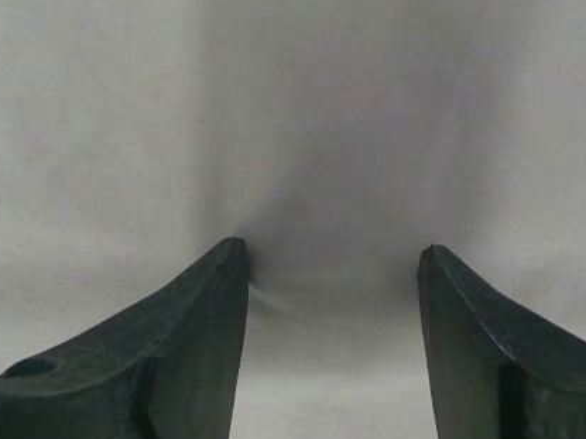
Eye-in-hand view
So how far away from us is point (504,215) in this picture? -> 143 mm
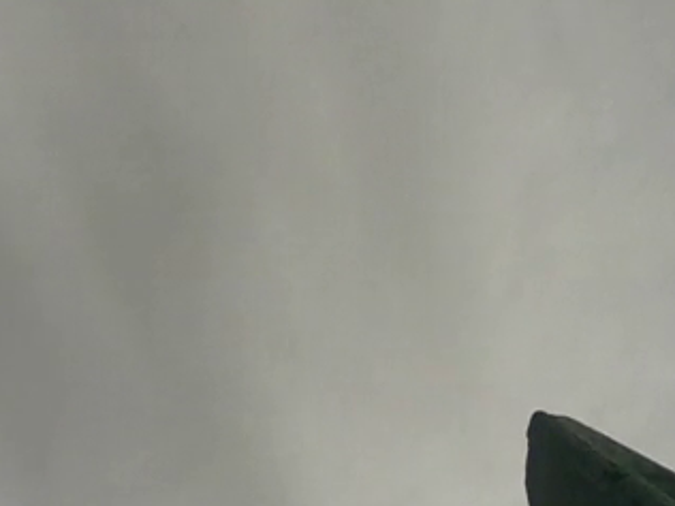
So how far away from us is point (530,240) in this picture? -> 238 mm
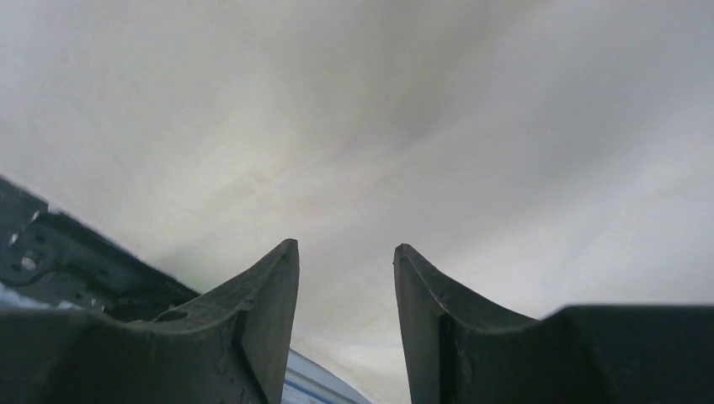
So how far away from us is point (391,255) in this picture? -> 229 mm
